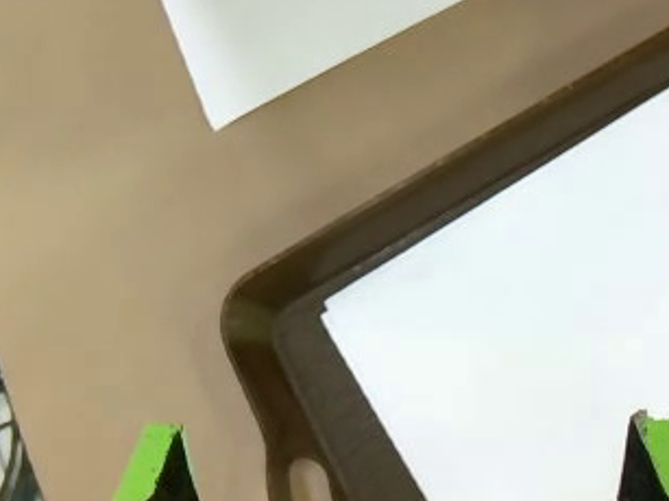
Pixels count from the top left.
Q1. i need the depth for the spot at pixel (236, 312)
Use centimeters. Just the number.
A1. 43.0

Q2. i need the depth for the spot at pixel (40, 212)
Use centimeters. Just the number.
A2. 52.2

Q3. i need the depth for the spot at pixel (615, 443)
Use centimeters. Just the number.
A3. 37.4

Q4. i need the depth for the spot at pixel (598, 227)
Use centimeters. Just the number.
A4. 40.7

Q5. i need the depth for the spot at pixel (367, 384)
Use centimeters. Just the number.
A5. 41.9

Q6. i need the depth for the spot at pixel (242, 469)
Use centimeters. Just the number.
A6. 43.3

